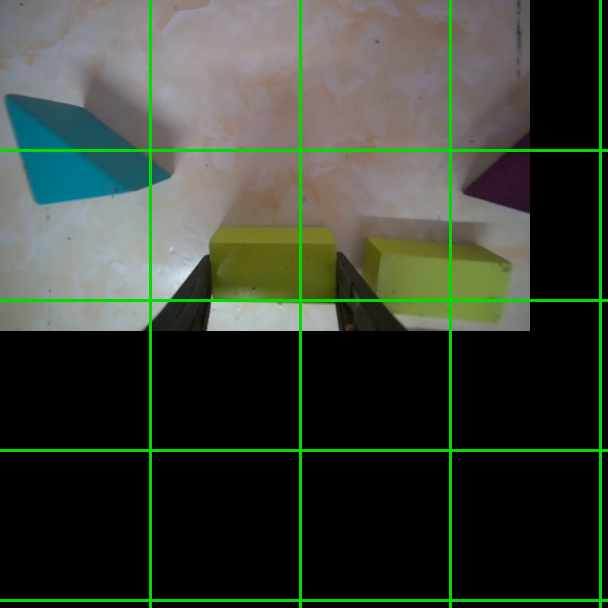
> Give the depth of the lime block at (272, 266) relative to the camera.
Somewhere near 8.7 cm.
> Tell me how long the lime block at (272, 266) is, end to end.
5.9 cm.
